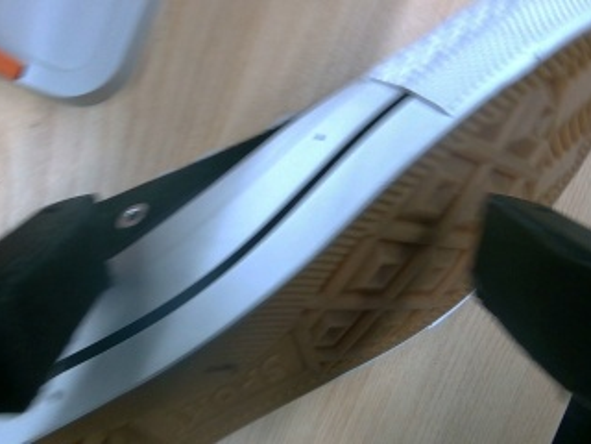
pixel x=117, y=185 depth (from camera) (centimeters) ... 14.7
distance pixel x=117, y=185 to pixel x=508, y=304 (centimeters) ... 13.1
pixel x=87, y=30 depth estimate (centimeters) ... 13.6
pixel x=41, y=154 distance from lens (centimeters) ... 14.3
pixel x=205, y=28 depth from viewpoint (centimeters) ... 14.9
